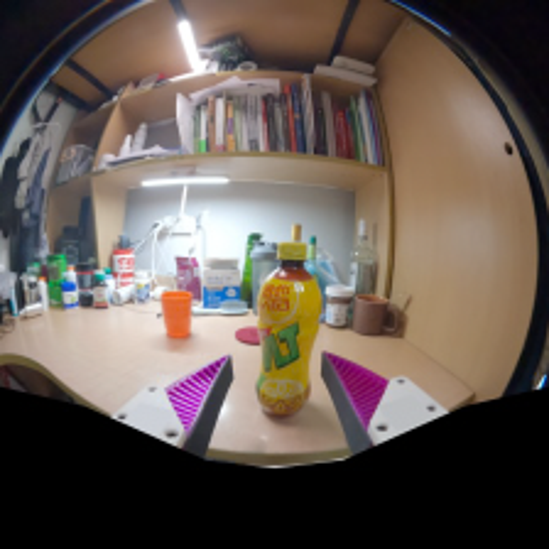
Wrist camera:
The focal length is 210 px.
The width across the yellow drink bottle at column 290, row 300 works out to 5.9 centimetres.
The camera sees the brown mug at column 371, row 312 at a depth of 48.9 centimetres.
The distance between the camera and the pink coaster at column 248, row 334 comes out to 47.8 centimetres.
Of the yellow drink bottle at column 290, row 300 and the orange cup at column 175, row 305, the more remote from the camera is the orange cup.
